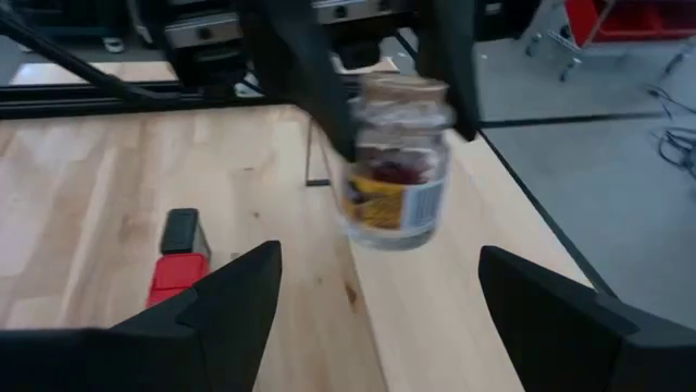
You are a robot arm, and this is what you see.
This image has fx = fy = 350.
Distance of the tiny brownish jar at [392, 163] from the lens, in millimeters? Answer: That's 115 mm.
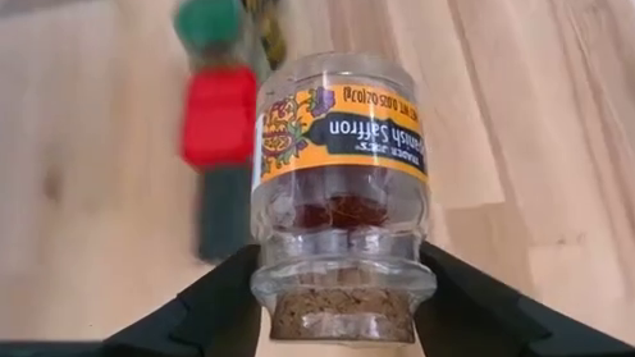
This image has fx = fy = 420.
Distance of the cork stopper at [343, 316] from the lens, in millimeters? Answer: That's 74 mm.
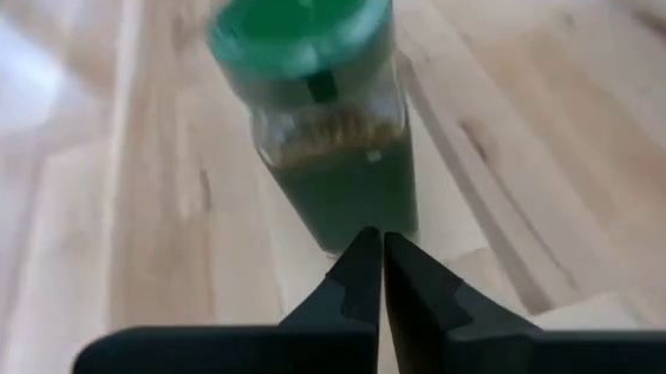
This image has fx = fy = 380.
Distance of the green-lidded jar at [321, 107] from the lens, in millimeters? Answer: That's 90 mm.
